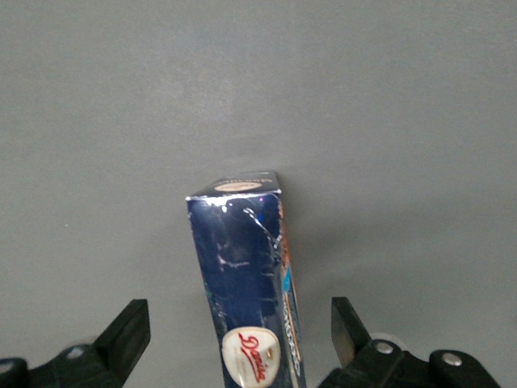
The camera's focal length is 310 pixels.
**Question:** Work out where to send the fingers, relative to themselves, to reach the cookie box at x=247, y=283. Use a full sentence.
**Answer:** The hand-frame displacement from the fingertips to the cookie box at x=247, y=283 is 0.2 in to the right, 0.7 in up and 0.9 in back.

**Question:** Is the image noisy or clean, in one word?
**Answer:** Noisy

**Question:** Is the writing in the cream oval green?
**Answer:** No, the writing in the cream oval is red.

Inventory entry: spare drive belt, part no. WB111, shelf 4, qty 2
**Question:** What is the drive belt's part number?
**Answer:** The drive belt's part number is WB111.

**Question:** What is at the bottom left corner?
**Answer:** A black gripper finger

